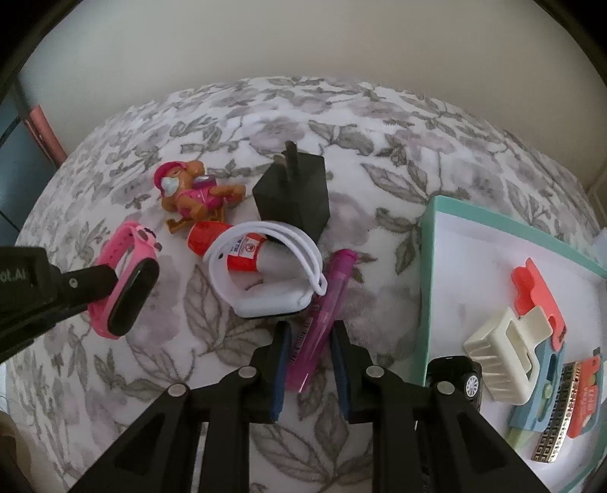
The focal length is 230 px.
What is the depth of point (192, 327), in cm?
12.9
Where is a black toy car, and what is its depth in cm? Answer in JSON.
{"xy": [454, 375], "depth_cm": 8.2}
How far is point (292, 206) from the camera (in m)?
0.105
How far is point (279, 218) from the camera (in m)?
0.116
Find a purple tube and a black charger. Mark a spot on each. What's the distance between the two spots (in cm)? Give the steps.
Purple tube: at (326, 306), depth ≈ 12.1 cm
Black charger: at (292, 192), depth ≈ 10.6 cm
Gap across the image ≈ 5.8 cm
Depth gap = 12.1 - 10.6 = 1.5 cm
Straight-line distance = sqrt(gap across the image^2 + depth gap^2) = sqrt(5.8^2 + 1.5^2) = 6.0 cm
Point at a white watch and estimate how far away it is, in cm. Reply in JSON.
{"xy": [269, 272], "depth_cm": 13.0}
